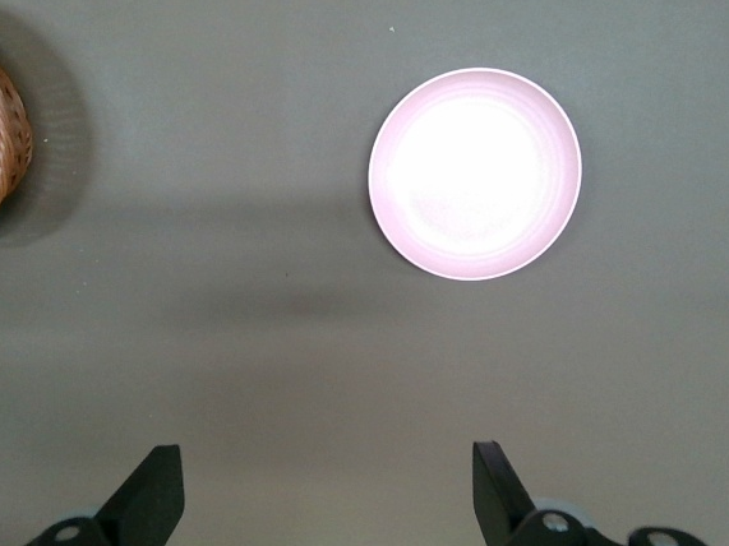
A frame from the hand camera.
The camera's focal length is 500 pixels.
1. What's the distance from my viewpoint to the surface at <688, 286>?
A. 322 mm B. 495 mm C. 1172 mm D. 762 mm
B
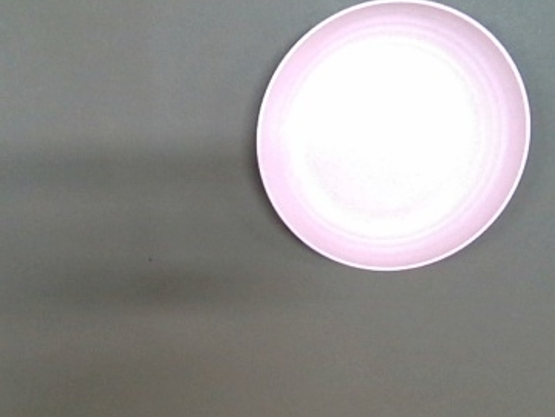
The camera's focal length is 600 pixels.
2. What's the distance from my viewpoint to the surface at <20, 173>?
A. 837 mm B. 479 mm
B
